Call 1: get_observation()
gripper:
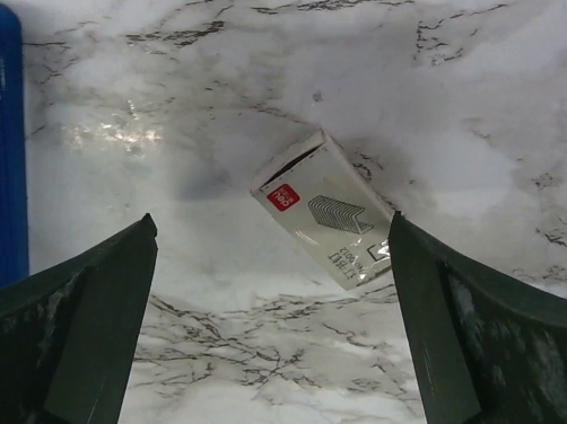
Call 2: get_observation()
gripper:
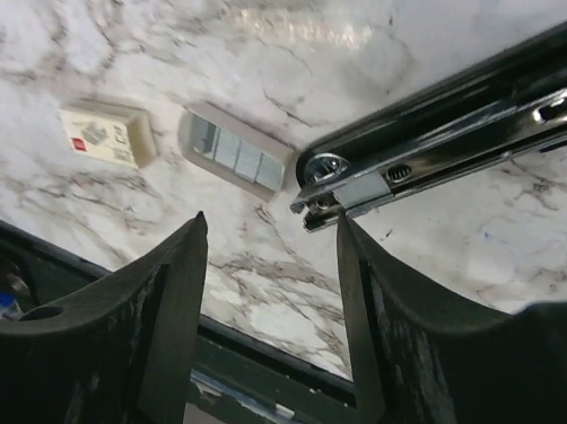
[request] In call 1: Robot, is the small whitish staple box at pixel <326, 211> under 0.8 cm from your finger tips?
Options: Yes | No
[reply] No
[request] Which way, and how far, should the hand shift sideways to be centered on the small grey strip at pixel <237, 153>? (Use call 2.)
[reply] 2 cm to the left
